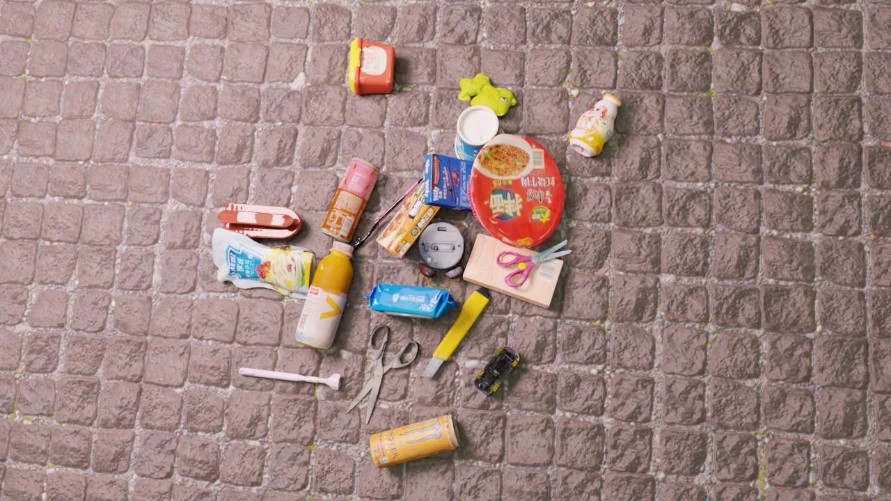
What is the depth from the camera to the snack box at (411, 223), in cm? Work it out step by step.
Edges: (424, 184), (379, 244)
Actual span across the line of sight ≈ 13.4 cm
Span in pixels = √((424 - 379)² + (244 - 184)²) = 75 px
Focal length ≈ 640 px
Distance from the camera = focal length · actual span / span in pixels = 640 · 13.4 / 75 = 114.3 cm
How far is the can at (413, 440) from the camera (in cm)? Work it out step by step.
Edges: (370, 453), (457, 430)
Actual span across the line of sight ≈ 15.1 cm
Span in pixels = √((457 - 370)² + (453 - 430)²) = 90 px
Distance from the camera = focal length · actual span / span in pixels = 640 · 15.1 / 90 = 107.4 cm
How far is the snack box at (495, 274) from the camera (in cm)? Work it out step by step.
Edges: (469, 256), (556, 285)
Actual span across the line of sight ≈ 16.0 cm
Span in pixels = √((556 - 469)² + (285 - 256)²) = 92 px
Distance from the camera = focal length · actual span / span in pixels = 640 · 16.0 / 92 = 111.3 cm
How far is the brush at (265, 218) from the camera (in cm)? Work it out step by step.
Edges: (217, 218), (301, 224)
Actual span across the line of sight ≈ 15.3 cm
Span in pixels = √((301 - 217)² + (224 - 218)²) = 84 px
Distance from the camera = focal length · actual span / span in pixels = 640 · 15.3 / 84 = 116.6 cm
